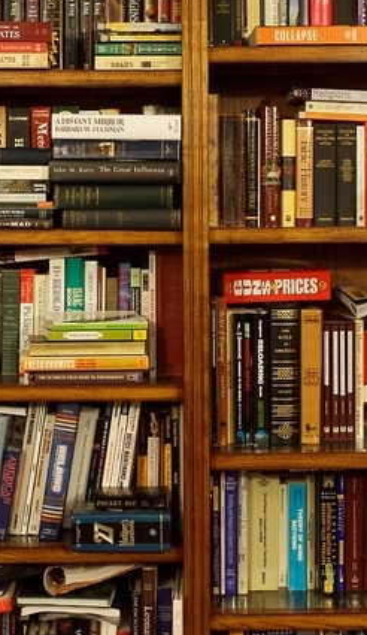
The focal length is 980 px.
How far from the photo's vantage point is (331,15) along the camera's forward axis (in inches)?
76.0

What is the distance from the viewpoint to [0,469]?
1995mm

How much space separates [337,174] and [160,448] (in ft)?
2.16

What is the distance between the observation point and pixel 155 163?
6.16 ft

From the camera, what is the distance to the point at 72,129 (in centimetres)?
190

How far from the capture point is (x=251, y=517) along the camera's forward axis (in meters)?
1.99

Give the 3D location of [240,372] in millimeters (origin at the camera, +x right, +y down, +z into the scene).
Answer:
(113, 108, 1939)

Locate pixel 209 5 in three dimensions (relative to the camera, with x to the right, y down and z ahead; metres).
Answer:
(0.05, -0.61, 1.86)

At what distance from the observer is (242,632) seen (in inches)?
78.0

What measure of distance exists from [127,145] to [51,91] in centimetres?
31

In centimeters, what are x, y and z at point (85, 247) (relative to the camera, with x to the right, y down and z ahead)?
(-20, -14, 200)

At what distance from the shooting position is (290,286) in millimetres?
1958

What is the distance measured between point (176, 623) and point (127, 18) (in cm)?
119

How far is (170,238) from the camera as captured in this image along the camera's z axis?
73.8 inches

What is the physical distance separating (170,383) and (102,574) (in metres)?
0.40

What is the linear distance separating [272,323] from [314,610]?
552mm

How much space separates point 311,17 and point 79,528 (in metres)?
1.10

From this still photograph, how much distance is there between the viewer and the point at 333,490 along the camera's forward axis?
1979 mm
